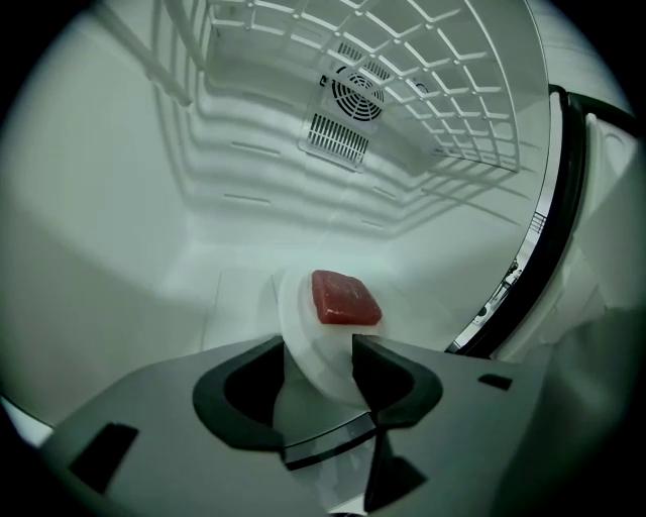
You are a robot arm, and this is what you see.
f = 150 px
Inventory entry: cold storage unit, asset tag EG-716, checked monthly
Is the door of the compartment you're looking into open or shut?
The door is open.
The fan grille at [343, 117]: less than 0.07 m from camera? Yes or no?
no
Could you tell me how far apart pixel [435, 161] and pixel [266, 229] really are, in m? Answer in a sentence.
Measured in 3D, the distance from pixel [435, 161] to pixel [266, 229] is 0.309 m.
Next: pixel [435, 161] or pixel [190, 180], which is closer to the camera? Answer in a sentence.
Looking at pixel [435, 161] and pixel [190, 180], what sits nearer the lens is pixel [190, 180].
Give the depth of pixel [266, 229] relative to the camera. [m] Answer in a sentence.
Measured from the camera, pixel [266, 229] is 0.194 m away.
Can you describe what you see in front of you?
I'm looking into a pale, box-like compartment that resembles the inside of a fridge, with a white wire-style rack at the top and a round vent on the back wall. A dark red block sits on a white, rounded item near my gripper's jaws. Part of a door with a black seal is visible on the right.
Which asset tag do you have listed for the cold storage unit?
The asset tag listed is EG-716.
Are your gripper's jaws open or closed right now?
They are open.
